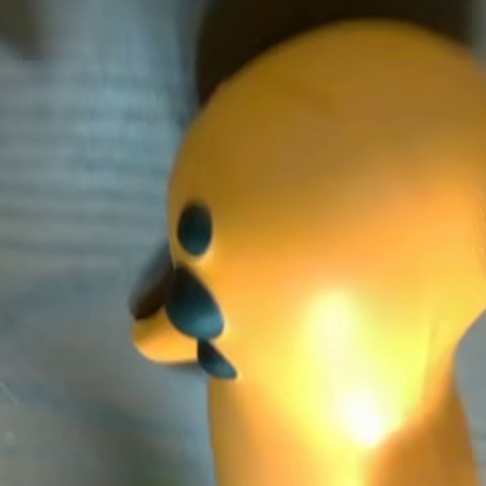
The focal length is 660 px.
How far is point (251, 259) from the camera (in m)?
0.099
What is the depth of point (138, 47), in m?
0.143
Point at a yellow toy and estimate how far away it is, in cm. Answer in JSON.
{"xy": [355, 186], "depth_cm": 9.6}
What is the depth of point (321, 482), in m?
0.117
